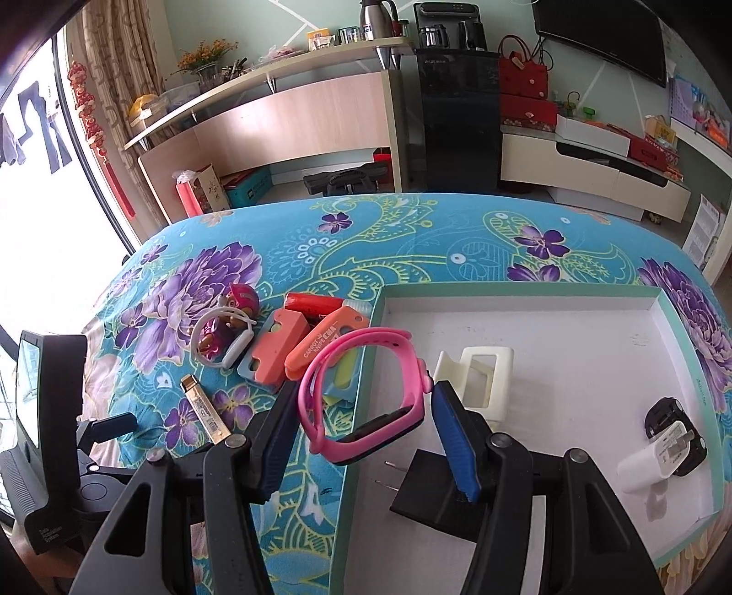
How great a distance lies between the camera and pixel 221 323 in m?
0.229

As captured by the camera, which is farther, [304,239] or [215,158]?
[215,158]

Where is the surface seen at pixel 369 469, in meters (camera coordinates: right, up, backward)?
(0.003, -0.095, -0.154)

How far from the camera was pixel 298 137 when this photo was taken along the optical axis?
1216mm

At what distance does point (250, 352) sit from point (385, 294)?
0.117 meters

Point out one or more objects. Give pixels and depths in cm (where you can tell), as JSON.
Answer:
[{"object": "pink watch", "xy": [366, 393], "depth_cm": 17.3}, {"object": "shallow mint-rimmed tray", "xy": [517, 290], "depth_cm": 20.0}, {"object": "white charger", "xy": [649, 462]}, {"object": "cream plastic holder", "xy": [481, 380], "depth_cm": 15.6}, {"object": "black plug adapter", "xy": [430, 485], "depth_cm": 11.9}]

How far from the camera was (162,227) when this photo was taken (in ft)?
4.080

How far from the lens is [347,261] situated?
0.286m

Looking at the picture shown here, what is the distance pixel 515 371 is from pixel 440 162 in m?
1.136

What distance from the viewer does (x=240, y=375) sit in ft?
0.659

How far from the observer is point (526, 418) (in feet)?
0.504

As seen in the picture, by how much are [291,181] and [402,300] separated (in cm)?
170.7

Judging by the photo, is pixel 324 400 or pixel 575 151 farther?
pixel 575 151

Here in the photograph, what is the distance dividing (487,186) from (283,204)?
3.347 feet

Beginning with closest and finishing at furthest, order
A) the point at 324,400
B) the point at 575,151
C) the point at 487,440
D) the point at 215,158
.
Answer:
1. the point at 487,440
2. the point at 324,400
3. the point at 575,151
4. the point at 215,158

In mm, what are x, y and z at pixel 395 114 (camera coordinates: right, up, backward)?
(105, 676, -768)

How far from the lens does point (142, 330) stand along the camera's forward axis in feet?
0.908

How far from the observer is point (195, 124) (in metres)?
1.194
